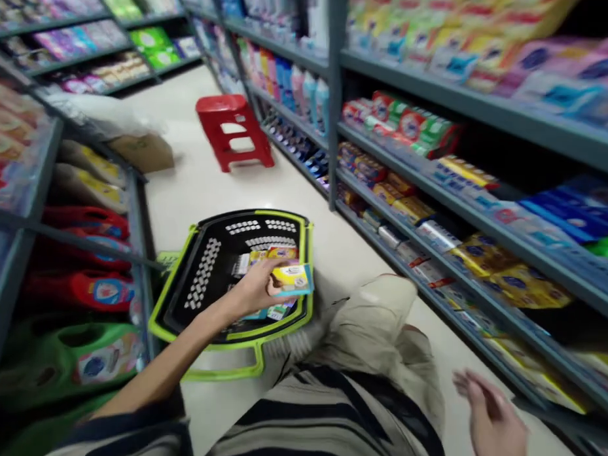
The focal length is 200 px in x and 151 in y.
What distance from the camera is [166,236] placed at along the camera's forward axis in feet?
4.904

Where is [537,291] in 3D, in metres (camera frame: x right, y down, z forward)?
(0.459, 0.167, 0.345)

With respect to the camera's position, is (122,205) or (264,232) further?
(122,205)

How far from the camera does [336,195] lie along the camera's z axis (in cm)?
100.1

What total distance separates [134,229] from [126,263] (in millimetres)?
263

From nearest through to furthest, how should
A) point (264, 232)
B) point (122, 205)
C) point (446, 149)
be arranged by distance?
point (446, 149) < point (264, 232) < point (122, 205)

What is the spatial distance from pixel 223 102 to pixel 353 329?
152.5 centimetres

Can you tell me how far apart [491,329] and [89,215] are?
160.1 cm

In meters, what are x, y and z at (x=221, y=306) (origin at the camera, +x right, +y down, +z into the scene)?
(-0.128, 0.168, 0.342)

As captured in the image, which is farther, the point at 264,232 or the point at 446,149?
the point at 264,232

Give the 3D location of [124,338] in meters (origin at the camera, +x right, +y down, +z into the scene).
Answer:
(-0.543, 0.454, 0.692)

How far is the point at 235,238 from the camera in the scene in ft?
2.691

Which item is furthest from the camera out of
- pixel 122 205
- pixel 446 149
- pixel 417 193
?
pixel 122 205

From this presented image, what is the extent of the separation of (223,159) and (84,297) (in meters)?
1.124

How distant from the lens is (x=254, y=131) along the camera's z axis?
1309mm

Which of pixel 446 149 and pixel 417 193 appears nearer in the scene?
pixel 446 149

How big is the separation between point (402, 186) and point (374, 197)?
0.112 metres

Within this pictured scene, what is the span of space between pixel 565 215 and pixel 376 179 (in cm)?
47.3

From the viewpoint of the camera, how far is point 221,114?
1192 mm

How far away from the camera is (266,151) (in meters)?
1.403

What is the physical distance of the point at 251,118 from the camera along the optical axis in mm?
1302

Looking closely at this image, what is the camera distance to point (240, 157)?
1.434 m

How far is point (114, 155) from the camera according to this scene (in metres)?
1.361
